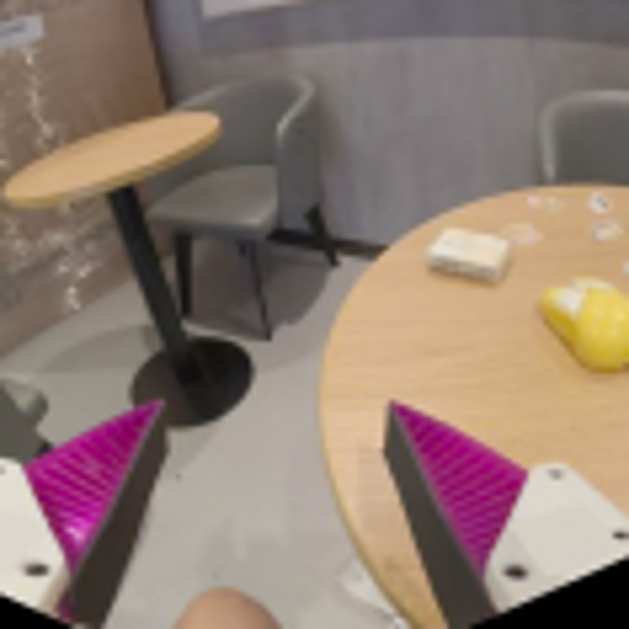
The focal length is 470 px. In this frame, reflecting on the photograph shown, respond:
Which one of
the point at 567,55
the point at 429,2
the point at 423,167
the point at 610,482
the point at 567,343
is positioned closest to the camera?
the point at 610,482

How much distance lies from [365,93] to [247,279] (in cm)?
88.1

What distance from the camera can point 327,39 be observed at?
1.384 meters

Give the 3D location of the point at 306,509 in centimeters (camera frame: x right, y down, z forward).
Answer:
(-1.1, 48.2, 108.1)

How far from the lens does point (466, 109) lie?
1.317m

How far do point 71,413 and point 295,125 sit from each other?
3.947 ft

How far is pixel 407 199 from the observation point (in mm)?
1640

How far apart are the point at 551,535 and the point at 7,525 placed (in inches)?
4.20

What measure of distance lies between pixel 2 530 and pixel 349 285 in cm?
174.0

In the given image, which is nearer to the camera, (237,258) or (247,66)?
(247,66)

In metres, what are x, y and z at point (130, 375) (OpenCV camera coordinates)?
(-0.640, 0.232, 1.555)

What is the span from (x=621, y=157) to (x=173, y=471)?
1.429m

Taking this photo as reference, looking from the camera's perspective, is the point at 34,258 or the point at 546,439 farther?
the point at 34,258

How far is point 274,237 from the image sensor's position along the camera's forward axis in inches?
82.37

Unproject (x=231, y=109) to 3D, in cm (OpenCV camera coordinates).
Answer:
(-31.0, -77.9, 164.2)

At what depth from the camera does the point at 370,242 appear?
6.057 ft

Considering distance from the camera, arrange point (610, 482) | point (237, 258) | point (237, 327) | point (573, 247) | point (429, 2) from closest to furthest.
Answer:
1. point (610, 482)
2. point (573, 247)
3. point (429, 2)
4. point (237, 327)
5. point (237, 258)

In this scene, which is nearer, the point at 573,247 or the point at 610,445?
the point at 610,445

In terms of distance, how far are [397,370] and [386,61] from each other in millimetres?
1342

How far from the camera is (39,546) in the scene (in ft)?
0.222

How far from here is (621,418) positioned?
0.796ft

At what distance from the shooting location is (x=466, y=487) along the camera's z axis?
0.107 meters

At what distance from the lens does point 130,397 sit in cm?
144.6
